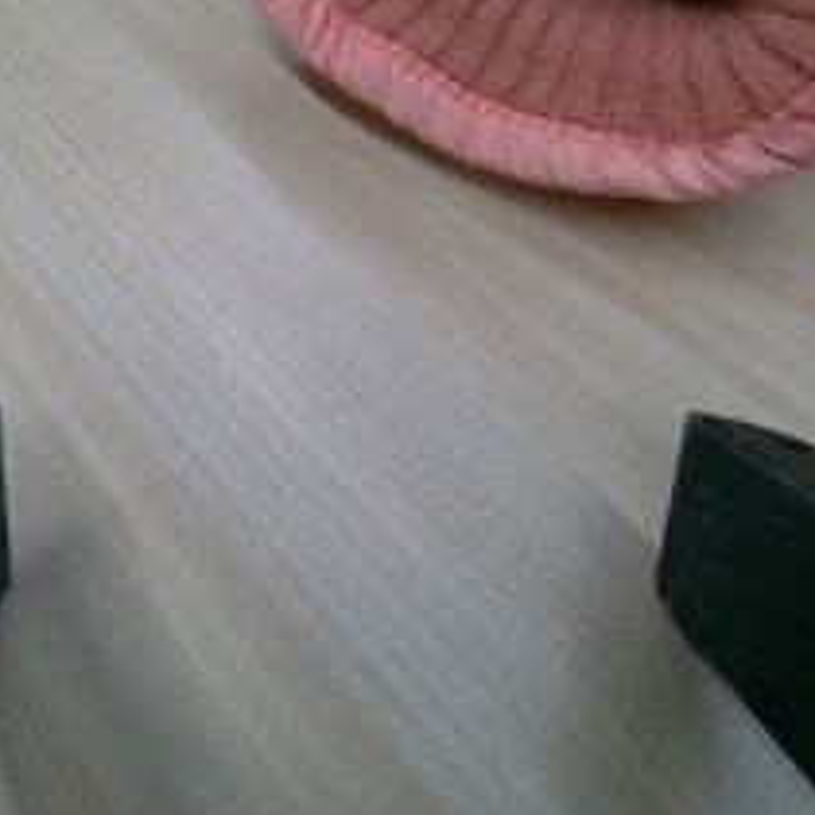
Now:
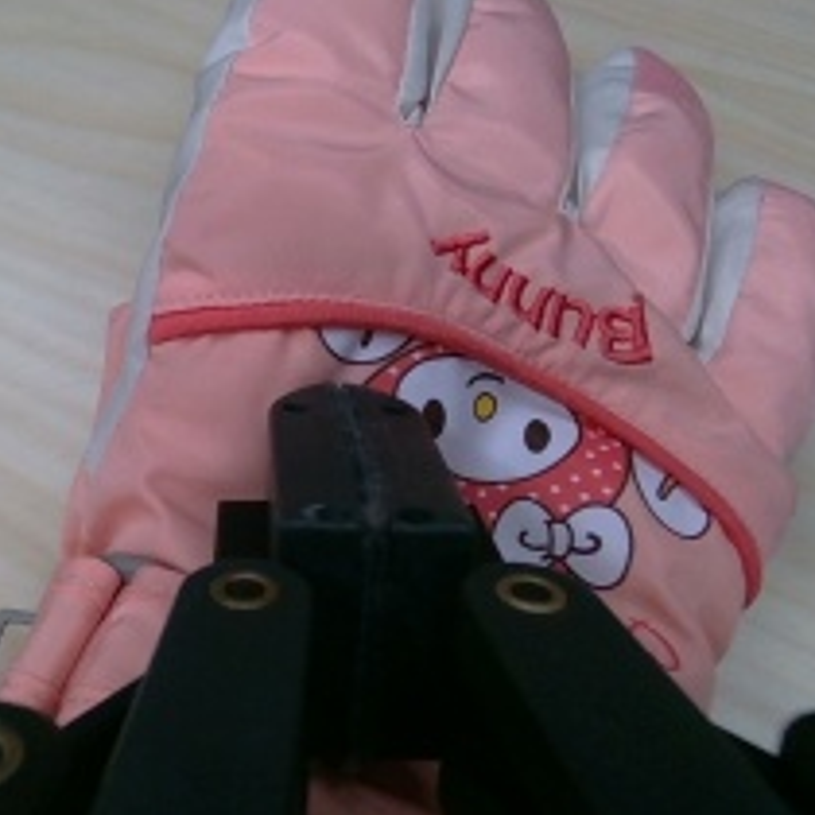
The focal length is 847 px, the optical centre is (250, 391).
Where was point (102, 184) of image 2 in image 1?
out of view
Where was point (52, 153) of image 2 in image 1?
out of view
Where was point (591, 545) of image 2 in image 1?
out of view
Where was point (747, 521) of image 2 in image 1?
out of view
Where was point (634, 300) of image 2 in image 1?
out of view
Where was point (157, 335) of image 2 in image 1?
out of view
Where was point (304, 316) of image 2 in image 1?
out of view
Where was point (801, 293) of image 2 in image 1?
out of view
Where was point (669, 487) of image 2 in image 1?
out of view
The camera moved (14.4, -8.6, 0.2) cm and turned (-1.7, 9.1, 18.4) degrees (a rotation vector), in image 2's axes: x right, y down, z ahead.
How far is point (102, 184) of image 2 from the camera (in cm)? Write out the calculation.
In image 1: out of view, so can't triangulate
Depth by eye ~ 17.7 cm
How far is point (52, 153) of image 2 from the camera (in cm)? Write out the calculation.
In image 1: out of view, so can't triangulate
Depth by eye ~ 18.0 cm
